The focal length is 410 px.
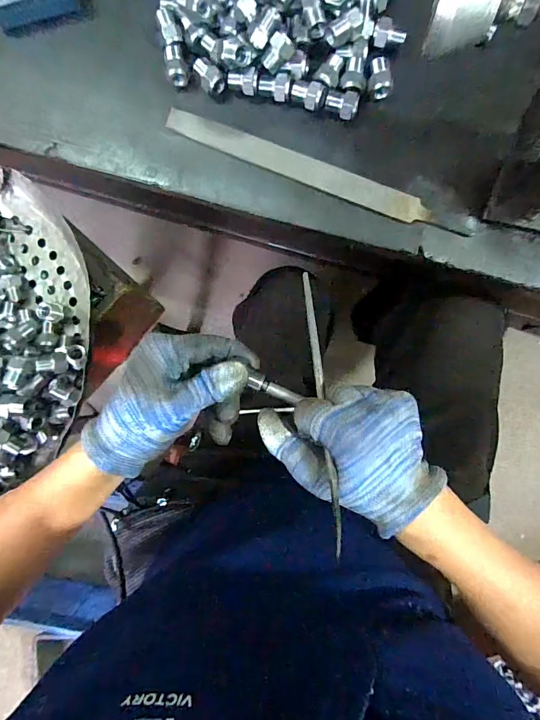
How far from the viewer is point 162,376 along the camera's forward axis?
28.0 cm

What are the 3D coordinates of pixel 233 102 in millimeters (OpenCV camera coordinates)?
(-35, -243, 384)

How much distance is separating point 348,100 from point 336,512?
344 mm

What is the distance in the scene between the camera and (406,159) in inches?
14.54

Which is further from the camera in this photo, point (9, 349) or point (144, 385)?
point (9, 349)

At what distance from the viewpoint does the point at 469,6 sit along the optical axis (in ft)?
0.676

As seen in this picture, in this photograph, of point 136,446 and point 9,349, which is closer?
point 136,446

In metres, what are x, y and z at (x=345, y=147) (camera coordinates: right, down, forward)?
(0.071, -0.200, 0.383)

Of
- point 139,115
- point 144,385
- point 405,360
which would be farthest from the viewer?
point 405,360

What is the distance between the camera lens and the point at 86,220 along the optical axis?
972 millimetres

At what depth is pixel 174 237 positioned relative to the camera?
992 millimetres

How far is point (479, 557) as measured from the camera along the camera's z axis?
27.9 centimetres

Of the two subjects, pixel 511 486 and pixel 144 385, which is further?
pixel 511 486

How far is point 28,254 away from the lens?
467 mm

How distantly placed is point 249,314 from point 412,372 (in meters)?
0.234

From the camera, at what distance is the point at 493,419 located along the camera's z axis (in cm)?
45.5

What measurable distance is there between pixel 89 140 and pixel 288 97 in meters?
0.203

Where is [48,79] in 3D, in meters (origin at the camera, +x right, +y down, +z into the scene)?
(-0.224, -0.284, 0.414)

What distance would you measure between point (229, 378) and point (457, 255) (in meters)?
0.247

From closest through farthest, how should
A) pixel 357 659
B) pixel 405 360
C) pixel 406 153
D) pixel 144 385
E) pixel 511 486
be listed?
pixel 357 659, pixel 144 385, pixel 406 153, pixel 405 360, pixel 511 486

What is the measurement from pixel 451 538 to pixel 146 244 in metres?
0.959

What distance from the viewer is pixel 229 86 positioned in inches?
14.93

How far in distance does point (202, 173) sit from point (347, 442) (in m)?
0.295
